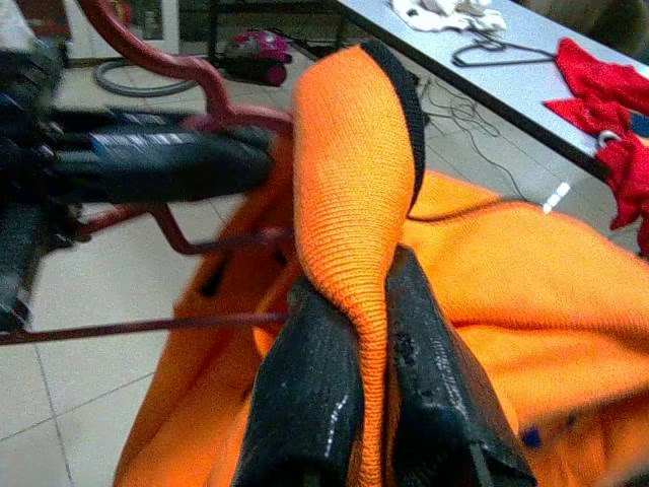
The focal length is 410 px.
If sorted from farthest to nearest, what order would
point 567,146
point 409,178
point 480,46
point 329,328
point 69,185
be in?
1. point 480,46
2. point 567,146
3. point 69,185
4. point 409,178
5. point 329,328

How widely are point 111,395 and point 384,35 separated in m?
0.949

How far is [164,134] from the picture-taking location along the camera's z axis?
0.134 m

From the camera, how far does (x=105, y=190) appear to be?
0.431 feet

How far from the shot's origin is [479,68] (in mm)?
748

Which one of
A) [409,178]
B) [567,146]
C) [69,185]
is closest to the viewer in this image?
[409,178]

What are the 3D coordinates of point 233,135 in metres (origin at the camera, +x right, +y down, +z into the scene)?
(-0.033, -0.038, 0.146)

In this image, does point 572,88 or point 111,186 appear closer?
point 111,186

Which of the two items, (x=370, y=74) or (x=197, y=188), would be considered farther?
(x=197, y=188)

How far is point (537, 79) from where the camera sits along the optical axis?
773mm

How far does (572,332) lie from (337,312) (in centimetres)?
7.6

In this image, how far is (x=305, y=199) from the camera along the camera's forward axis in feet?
0.268

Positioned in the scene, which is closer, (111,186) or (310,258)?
(310,258)

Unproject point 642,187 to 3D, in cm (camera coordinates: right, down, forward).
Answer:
(42.8, -7.3, 54.2)

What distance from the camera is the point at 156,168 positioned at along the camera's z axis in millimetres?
132

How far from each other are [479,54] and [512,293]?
2.732ft

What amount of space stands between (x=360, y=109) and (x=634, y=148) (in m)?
0.650

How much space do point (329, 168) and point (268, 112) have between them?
67mm

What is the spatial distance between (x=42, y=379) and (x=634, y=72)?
1412 millimetres

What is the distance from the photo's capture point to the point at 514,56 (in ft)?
2.734

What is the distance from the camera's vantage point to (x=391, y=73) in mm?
99

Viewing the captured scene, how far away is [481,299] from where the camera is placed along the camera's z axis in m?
0.109

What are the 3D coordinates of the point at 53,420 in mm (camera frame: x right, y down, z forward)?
(-561, 370, 838)
